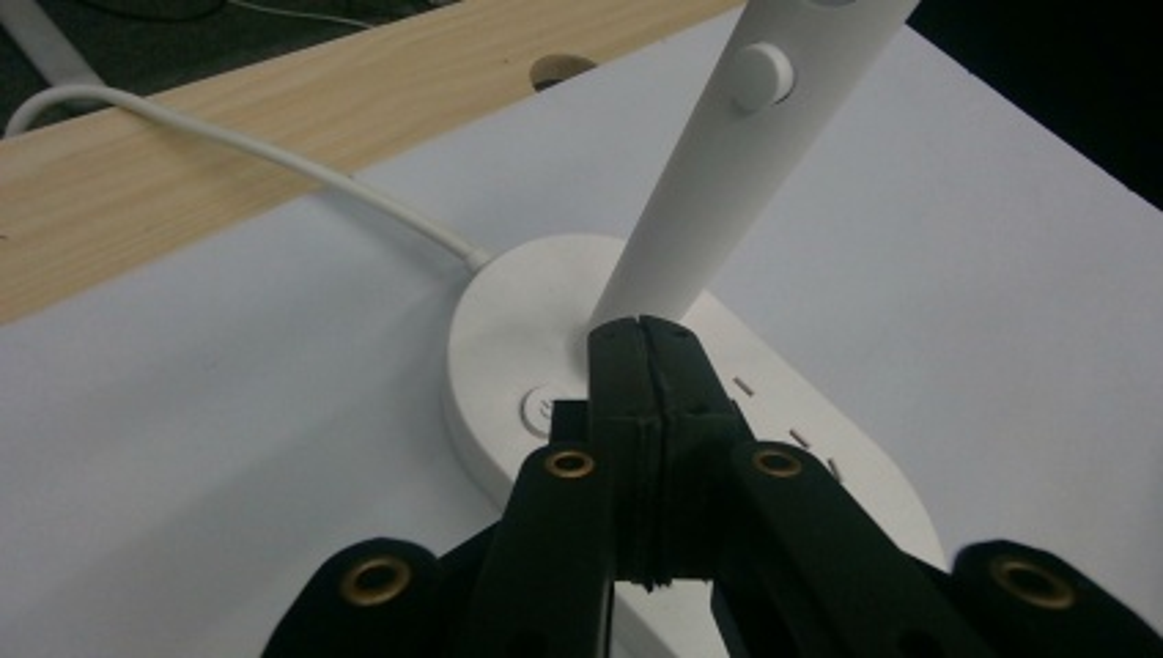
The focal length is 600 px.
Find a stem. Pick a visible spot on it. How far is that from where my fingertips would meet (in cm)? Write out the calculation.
Where the fingertips would meet: at (632, 368), depth ≈ 11.4 cm
Stem: at (728, 165), depth ≈ 10.8 cm
Forward = object depth - fingertip depth = 10.8 - 11.4 = -0.6 cm
Right of the fingertips ≈ 1.7 cm
Down from the fingertips ≈ -3.7 cm
Distance = √(forward² + right² + down²) = √((-0.6)² + 1.7² + (-3.7)²) = 4.1 cm
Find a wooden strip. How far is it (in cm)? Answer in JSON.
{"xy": [275, 94], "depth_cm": 27.3}
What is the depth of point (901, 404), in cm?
24.9
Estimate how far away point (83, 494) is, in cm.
16.4
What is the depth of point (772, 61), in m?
0.090
